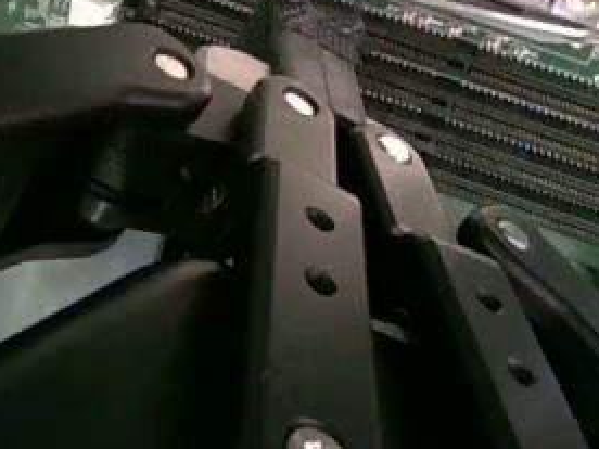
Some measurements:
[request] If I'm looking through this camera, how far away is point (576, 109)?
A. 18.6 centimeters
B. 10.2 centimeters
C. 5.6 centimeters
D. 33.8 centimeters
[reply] A
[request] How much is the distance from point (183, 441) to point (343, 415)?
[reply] 1.3 centimeters
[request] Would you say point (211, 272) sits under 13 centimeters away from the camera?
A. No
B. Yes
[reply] B
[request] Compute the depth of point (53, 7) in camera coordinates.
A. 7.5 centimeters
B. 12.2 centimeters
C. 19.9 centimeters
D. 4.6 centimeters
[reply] C
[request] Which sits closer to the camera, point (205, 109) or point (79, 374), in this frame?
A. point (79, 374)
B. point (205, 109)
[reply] A
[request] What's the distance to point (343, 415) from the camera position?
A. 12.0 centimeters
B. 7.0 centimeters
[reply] B
